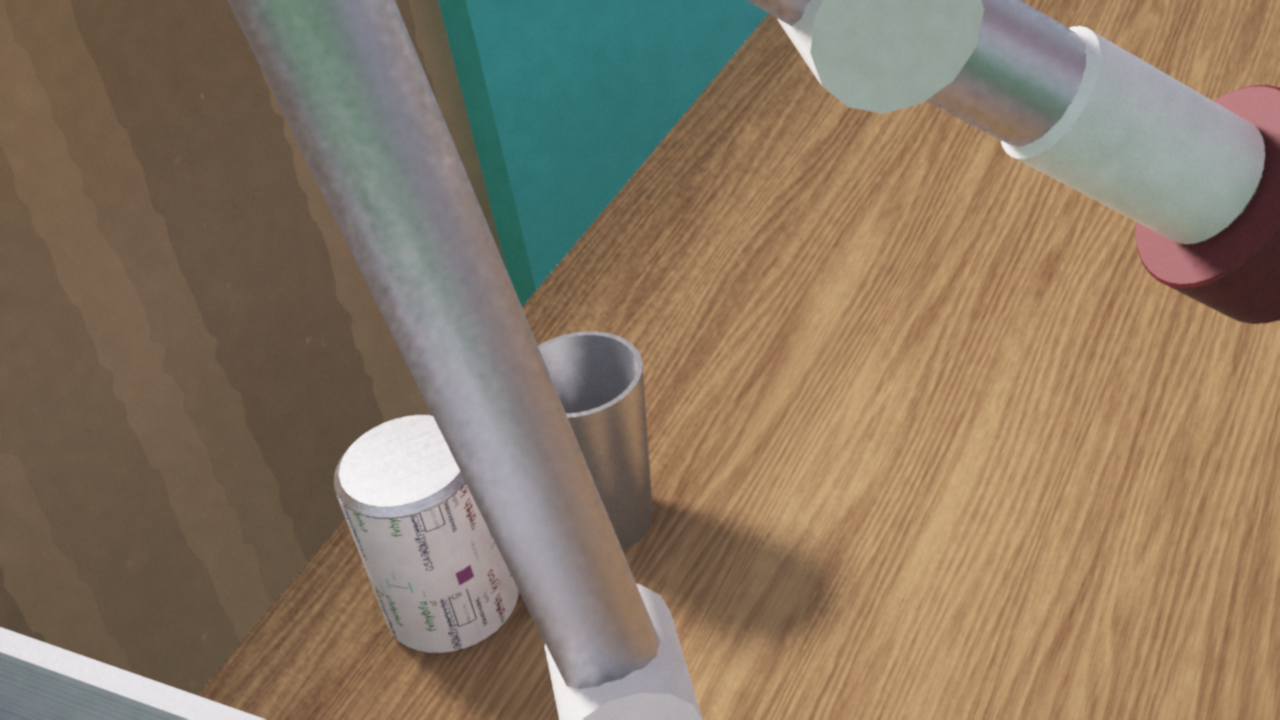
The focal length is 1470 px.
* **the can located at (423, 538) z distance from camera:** 723 mm
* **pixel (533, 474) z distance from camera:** 476 mm
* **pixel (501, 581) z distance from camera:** 773 mm
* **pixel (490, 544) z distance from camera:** 756 mm
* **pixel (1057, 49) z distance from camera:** 452 mm
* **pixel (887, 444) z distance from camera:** 853 mm
